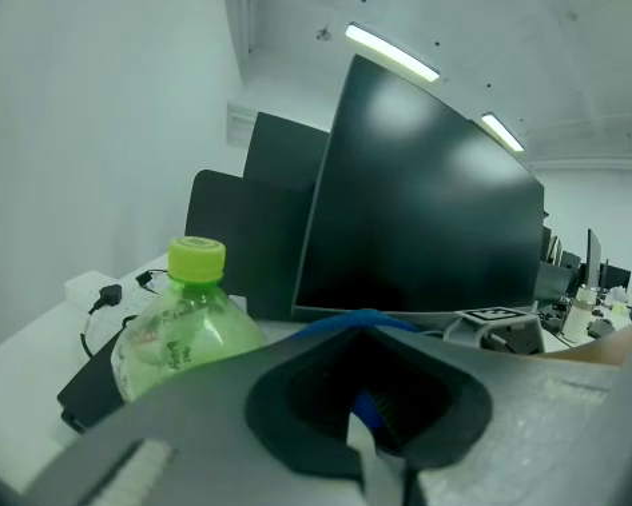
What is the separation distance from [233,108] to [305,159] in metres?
2.71

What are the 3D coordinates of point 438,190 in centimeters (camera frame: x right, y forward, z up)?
(16.2, 22.6, 8.2)

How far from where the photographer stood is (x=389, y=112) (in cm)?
19.8

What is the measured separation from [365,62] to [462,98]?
3583mm

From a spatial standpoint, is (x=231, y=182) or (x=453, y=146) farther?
(x=231, y=182)

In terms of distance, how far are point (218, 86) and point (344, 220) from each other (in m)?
2.57

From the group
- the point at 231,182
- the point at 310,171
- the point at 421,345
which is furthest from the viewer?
the point at 310,171

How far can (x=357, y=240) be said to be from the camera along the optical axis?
21.5 cm

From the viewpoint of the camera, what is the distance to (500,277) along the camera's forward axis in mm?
277

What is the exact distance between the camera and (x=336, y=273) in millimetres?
215

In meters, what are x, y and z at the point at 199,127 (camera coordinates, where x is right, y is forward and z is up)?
(-1.234, 1.732, 1.213)

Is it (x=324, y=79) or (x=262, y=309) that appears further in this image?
(x=324, y=79)

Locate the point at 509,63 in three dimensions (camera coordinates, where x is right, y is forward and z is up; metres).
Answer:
(2.277, 1.075, 2.307)

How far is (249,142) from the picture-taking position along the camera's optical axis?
110.00 inches

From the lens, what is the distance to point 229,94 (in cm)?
208.6

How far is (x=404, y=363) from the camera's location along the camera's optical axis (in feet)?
0.27

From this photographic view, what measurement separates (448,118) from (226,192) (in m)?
0.36

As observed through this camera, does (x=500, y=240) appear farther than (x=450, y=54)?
No

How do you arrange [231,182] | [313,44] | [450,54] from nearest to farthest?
1. [231,182]
2. [450,54]
3. [313,44]

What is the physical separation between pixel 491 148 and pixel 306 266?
14.28 inches

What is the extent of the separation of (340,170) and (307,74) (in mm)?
3473

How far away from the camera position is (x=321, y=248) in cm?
20.8

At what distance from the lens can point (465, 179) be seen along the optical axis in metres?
0.23
